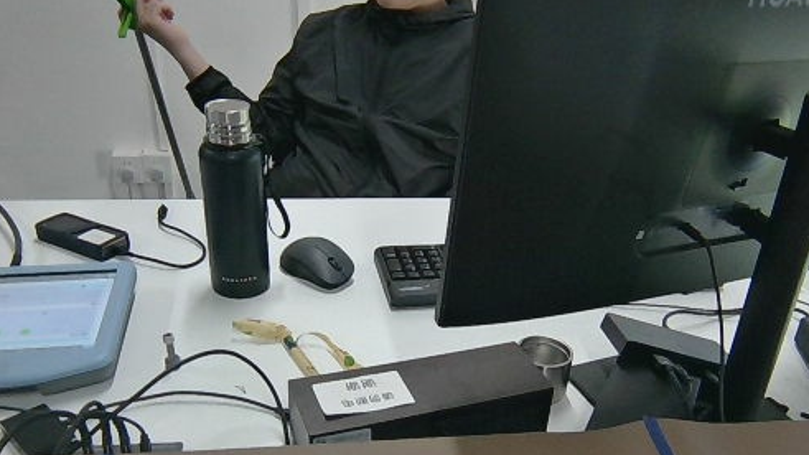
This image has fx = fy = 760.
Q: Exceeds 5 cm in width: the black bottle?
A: yes
